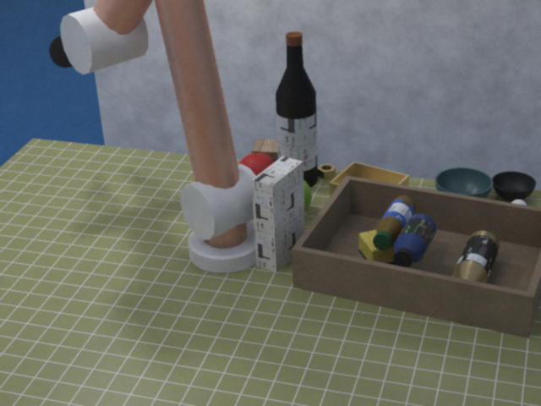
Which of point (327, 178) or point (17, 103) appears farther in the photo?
point (17, 103)

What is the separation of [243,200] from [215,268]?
5.00 inches

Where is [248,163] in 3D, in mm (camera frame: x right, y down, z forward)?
(-41, -75, 1808)

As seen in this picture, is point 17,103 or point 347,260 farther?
point 17,103

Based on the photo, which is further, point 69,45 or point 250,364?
point 69,45

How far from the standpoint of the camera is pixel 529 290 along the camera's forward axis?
4.577ft

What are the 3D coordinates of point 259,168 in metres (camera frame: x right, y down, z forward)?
(-0.020, -0.065, 1.803)

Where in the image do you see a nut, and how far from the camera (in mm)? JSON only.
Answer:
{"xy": [326, 171], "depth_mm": 1861}

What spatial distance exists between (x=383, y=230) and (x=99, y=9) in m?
0.574

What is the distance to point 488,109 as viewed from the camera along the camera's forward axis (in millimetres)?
2108

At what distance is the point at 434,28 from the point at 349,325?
84.8 cm

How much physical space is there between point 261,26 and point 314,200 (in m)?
0.552

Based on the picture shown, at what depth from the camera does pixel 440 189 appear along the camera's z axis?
1735 mm

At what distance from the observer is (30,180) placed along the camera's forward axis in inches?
75.33

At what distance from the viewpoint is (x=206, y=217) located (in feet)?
5.085

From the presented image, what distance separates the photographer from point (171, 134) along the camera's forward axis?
2.382 metres

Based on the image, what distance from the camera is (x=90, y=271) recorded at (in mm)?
1621

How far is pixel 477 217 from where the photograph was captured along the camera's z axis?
64.63 inches
